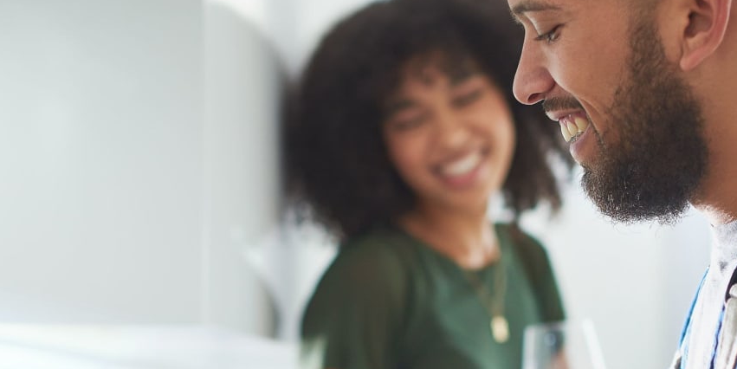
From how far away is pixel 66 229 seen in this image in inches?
61.9

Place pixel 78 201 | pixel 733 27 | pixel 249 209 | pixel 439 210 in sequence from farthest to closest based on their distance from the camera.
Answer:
pixel 439 210 → pixel 249 209 → pixel 78 201 → pixel 733 27

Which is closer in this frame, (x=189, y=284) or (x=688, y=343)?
(x=688, y=343)

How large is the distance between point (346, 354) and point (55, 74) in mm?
628

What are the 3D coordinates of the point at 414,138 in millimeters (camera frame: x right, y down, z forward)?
(67, -68, 2232)

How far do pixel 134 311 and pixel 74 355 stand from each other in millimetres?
585

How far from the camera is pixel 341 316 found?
2039mm

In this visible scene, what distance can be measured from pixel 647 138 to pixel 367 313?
3.49ft

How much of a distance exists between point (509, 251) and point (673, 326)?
0.84m

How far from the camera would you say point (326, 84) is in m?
2.26

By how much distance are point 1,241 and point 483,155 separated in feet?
2.85

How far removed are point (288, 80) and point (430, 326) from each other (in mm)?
485

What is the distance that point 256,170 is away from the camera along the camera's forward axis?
79.6 inches

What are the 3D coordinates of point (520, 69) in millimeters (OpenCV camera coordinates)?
(110, -83, 1111)

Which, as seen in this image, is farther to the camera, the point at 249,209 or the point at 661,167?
the point at 249,209

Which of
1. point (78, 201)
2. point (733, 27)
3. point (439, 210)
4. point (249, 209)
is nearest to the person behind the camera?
point (733, 27)

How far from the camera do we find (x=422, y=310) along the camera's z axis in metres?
2.11

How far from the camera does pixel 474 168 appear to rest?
2.21 m

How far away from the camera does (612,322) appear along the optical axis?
3148 millimetres

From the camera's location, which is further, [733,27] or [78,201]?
[78,201]

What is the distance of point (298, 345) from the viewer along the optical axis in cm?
215

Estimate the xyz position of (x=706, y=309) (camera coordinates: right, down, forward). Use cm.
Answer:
(25, 9, 112)

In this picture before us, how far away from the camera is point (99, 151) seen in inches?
62.3
